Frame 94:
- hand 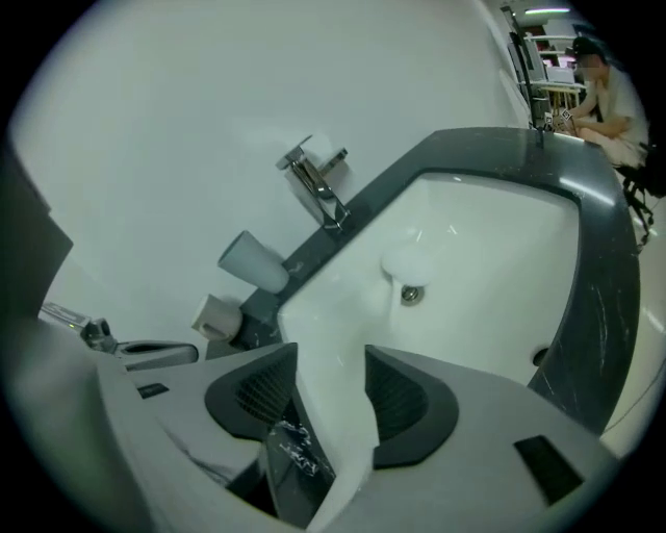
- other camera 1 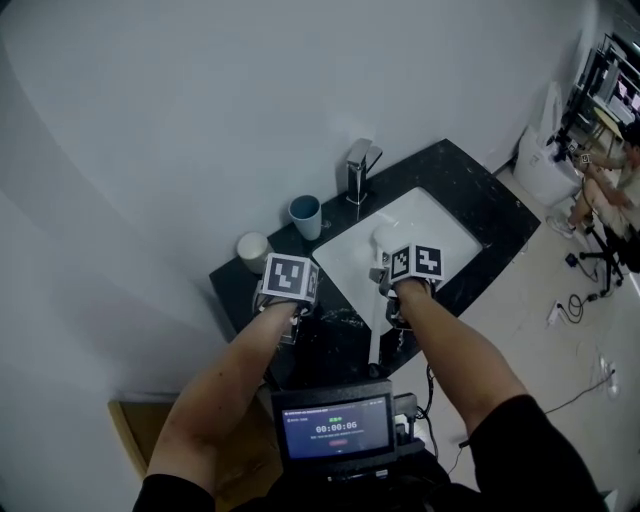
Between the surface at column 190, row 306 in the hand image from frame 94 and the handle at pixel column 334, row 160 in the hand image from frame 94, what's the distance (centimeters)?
54.1

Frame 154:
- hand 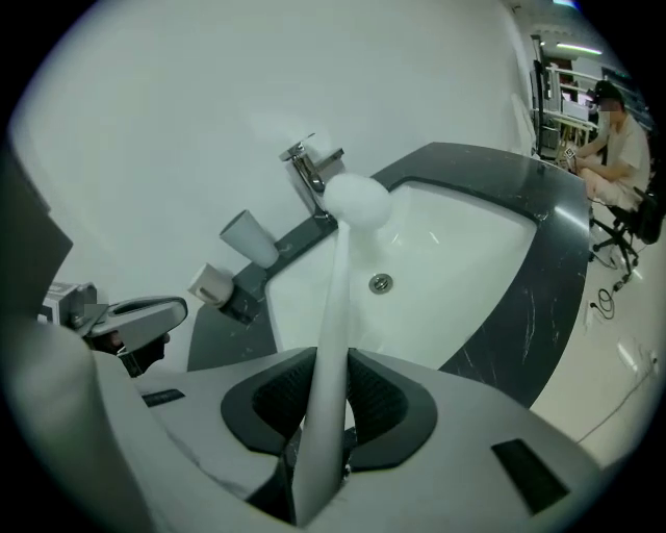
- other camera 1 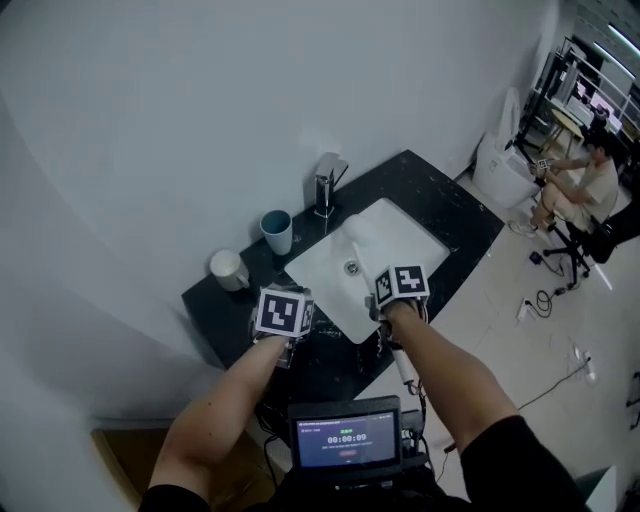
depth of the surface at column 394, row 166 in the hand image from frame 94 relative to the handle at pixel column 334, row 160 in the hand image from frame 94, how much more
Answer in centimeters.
10.2

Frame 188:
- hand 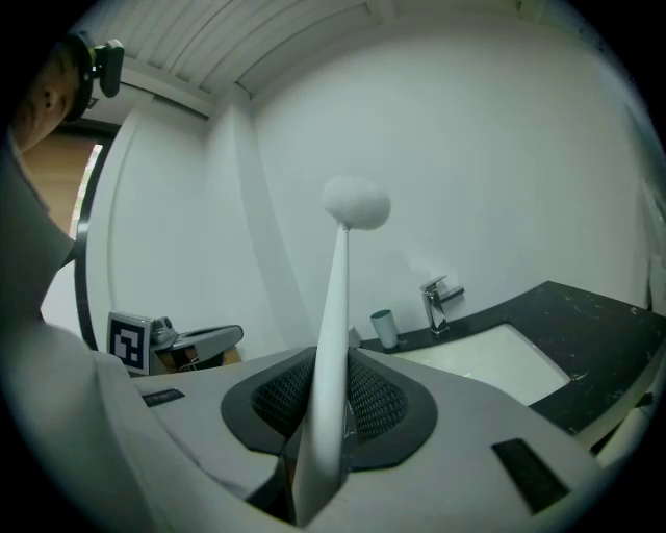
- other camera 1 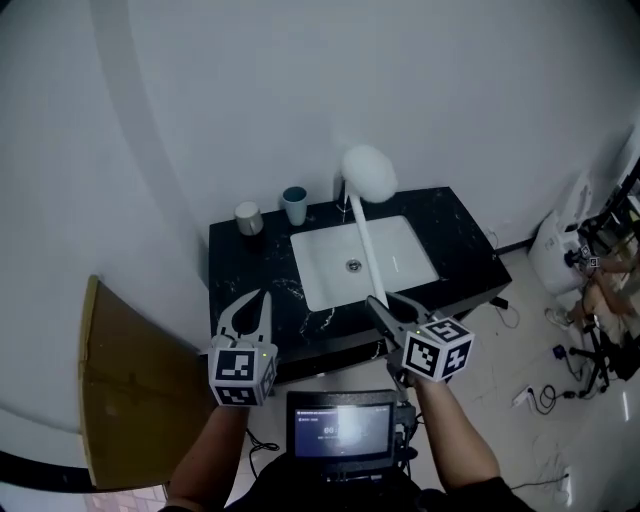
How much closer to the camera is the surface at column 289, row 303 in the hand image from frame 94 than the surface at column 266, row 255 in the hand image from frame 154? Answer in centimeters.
5.8

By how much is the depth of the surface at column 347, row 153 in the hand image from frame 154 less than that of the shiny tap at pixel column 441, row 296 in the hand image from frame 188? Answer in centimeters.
16.7

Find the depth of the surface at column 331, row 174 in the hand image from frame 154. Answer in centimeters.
42.7

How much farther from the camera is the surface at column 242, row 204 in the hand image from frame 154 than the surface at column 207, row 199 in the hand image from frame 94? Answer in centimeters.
9.6

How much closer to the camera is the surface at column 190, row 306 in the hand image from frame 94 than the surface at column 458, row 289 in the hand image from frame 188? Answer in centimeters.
22.3

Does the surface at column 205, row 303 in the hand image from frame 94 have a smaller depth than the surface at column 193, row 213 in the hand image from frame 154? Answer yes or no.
Yes.

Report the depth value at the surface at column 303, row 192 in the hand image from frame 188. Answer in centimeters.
79.1

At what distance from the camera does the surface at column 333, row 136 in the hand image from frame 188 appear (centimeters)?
71.1

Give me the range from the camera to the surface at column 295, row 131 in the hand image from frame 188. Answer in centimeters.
78.5

